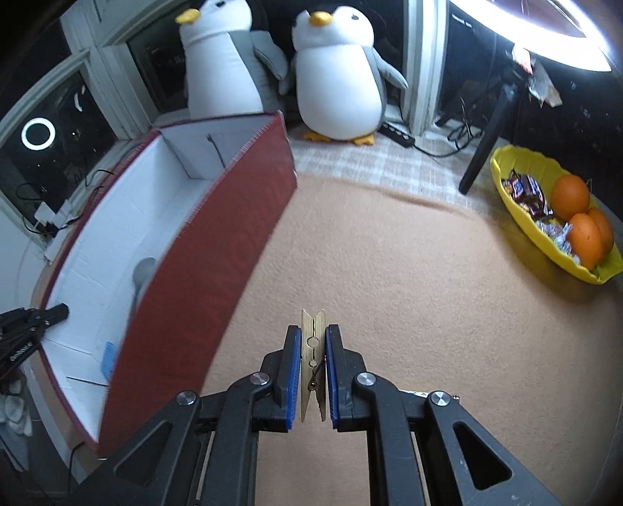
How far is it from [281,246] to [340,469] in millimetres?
212

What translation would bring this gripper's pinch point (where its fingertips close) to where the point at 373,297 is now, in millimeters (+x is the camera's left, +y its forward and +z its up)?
(-52, 75, 13)

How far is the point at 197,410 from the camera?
0.199 feet

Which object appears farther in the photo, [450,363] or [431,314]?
[431,314]

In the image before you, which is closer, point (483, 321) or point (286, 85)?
point (483, 321)

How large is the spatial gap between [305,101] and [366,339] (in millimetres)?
299

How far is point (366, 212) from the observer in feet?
0.81

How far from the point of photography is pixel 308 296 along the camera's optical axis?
212 mm

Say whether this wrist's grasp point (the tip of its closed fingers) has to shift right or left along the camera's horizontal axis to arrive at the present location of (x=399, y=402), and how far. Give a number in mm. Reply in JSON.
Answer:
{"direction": "right", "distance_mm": 26}

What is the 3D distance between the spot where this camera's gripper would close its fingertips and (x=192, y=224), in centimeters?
10.0

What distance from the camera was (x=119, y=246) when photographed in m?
0.23

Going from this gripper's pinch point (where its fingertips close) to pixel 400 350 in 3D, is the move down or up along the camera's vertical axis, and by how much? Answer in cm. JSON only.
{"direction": "down", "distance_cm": 2.9}

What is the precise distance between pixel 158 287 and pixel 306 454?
0.535 ft

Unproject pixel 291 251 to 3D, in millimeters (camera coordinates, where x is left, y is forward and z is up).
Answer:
(20, 235, 19)

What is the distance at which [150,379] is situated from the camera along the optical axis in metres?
0.12

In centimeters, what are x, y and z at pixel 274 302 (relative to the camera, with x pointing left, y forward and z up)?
(3.4, 21.3, -2.8)

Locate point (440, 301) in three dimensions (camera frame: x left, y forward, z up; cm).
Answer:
(-11.5, 19.4, -2.8)

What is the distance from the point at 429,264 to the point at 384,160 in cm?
16.2

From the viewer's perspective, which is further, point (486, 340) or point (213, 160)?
point (213, 160)

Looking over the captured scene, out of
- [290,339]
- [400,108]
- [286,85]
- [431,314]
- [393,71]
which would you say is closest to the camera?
[290,339]

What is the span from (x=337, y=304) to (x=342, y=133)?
9.34 inches

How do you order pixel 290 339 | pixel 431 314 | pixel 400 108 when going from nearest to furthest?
pixel 290 339, pixel 431 314, pixel 400 108

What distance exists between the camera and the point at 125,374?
100 millimetres

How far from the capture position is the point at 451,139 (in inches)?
10.51

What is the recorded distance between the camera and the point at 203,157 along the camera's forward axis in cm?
27.0

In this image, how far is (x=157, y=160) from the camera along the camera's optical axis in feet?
0.81

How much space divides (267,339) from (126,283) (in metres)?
0.21
